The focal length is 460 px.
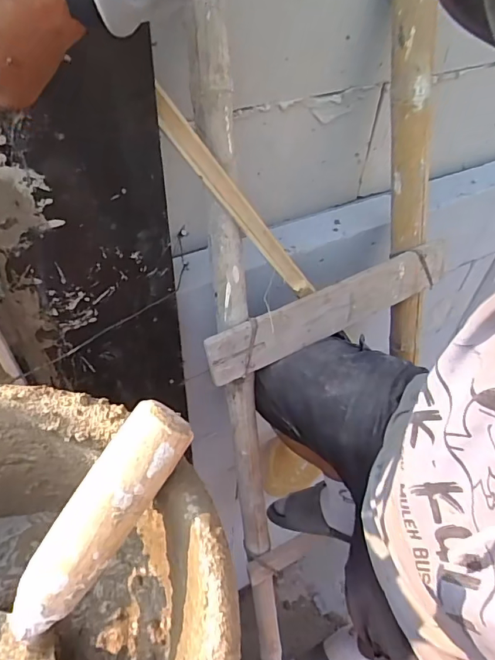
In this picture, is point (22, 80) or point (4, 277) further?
point (4, 277)

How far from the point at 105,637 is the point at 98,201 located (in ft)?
1.244

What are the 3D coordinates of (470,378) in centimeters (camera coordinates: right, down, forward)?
(14.2, 3.1, 29.2)

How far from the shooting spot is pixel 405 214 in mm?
708

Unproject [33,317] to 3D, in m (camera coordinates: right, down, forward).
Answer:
(-0.242, -0.014, 0.516)

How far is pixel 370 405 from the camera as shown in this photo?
0.612 m

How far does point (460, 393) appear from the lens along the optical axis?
0.981 feet

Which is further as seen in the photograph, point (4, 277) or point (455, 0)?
point (4, 277)

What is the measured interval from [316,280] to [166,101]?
0.410 m

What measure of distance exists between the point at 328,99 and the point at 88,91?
0.404 metres

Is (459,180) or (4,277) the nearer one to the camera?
(4,277)

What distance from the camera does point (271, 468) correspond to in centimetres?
123.1

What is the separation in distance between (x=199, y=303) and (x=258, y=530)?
42.9cm

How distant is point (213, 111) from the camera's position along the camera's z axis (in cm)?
50.2

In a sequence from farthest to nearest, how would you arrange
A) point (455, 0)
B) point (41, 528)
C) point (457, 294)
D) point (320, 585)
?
point (320, 585) > point (457, 294) > point (41, 528) > point (455, 0)

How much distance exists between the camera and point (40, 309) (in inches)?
20.30

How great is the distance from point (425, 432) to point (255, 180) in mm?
485

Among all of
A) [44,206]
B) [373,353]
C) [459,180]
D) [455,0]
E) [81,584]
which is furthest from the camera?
[459,180]

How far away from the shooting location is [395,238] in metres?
0.734

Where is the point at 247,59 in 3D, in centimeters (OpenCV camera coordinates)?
(0.0, -33.7, 56.9)

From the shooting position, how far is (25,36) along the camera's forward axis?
24.2cm

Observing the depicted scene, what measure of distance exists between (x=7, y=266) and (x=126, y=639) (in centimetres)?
35.5

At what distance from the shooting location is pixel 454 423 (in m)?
0.298
